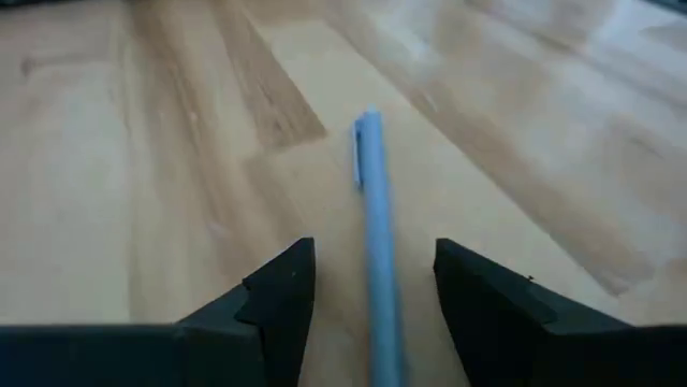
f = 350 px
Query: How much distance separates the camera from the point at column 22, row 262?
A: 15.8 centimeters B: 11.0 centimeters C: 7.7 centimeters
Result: B
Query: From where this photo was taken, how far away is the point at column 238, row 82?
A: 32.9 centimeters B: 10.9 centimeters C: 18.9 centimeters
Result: C
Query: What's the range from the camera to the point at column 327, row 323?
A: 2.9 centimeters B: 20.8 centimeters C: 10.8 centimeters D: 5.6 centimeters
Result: C
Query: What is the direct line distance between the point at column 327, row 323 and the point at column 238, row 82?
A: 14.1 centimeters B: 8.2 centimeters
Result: A
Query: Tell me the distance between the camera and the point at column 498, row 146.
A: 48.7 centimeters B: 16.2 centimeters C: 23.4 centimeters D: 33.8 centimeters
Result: B
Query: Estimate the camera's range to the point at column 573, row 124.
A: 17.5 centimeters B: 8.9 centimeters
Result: A
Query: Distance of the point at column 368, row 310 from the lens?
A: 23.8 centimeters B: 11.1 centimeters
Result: B
